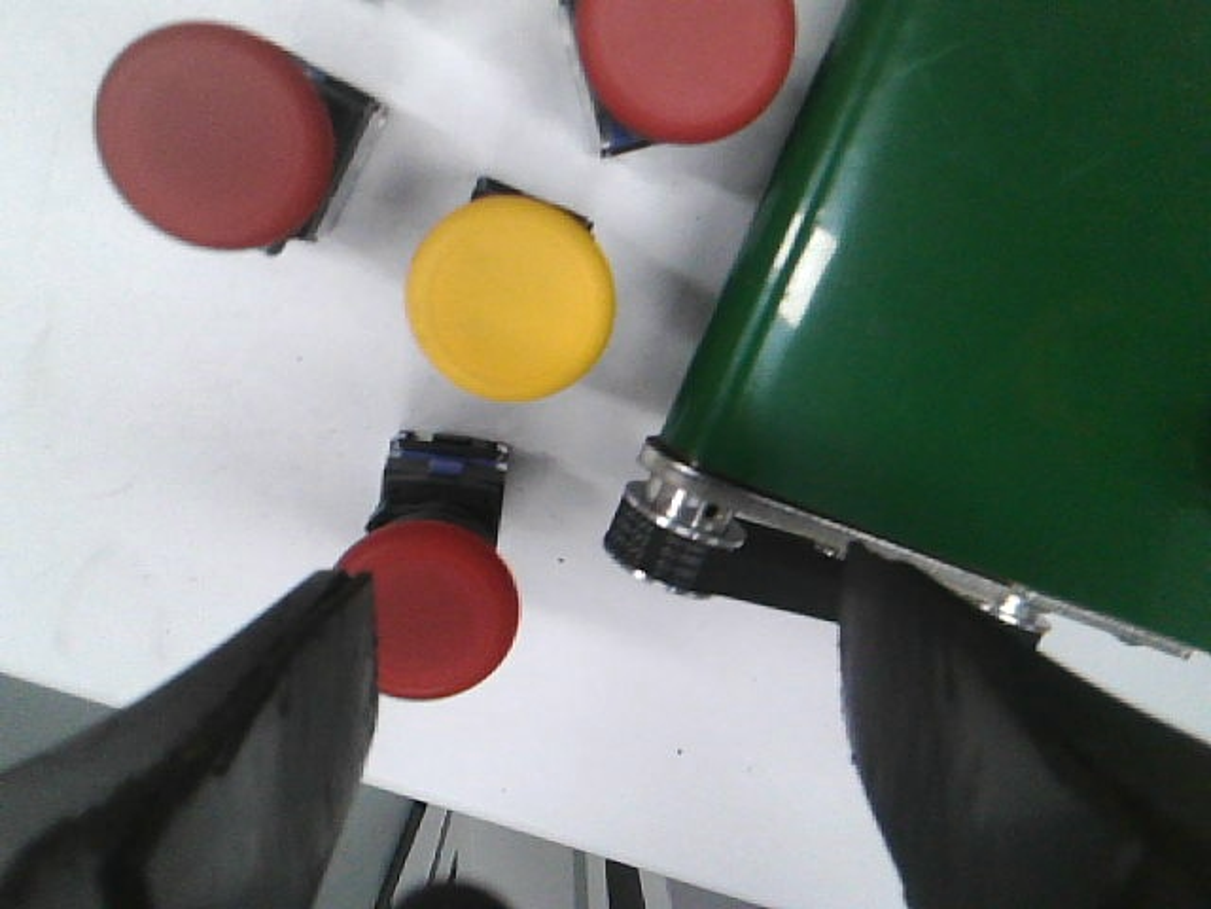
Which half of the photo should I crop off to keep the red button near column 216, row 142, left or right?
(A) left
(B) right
B

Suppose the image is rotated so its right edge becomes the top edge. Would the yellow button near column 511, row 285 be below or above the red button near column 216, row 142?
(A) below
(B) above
B

